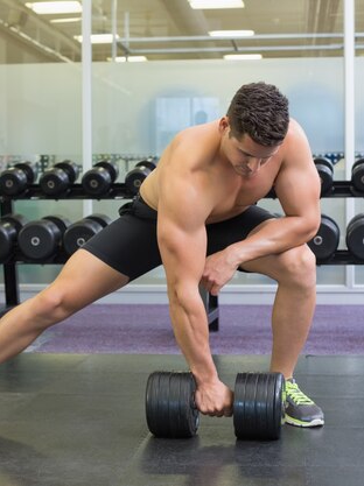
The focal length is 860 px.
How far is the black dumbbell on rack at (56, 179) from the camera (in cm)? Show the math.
Edge pixels: (41, 191), (77, 166)
Real size ~ 25.0 cm
Size in the image = sqrt((77 - 41)**2 + (191 - 166)**2) = 44 px
Depth = focal length * real size / size in the image = 860 * 25.0 / 44 = 488.6 cm
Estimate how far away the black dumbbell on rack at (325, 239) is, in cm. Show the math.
Edge pixels: (336, 222), (317, 261)
Real size ~ 22.5 cm
Size in the image = sqrt((336 - 317)**2 + (261 - 222)**2) = 43 px
Depth = focal length * real size / size in the image = 860 * 22.5 / 43 = 450.0 cm
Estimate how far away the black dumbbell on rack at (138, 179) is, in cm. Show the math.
Edge pixels: (152, 159), (128, 193)
Real size ~ 23.3 cm
Size in the image = sqrt((152 - 128)**2 + (193 - 159)**2) = 42 px
Depth = focal length * real size / size in the image = 860 * 23.3 / 42 = 477.1 cm
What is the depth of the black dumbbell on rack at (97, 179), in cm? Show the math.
Edge pixels: (100, 161), (100, 197)
Real size ~ 20.5 cm
Size in the image = 197 - 161 = 36 px
Depth = focal length * real size / size in the image = 860 * 20.5 / 36 = 489.7 cm
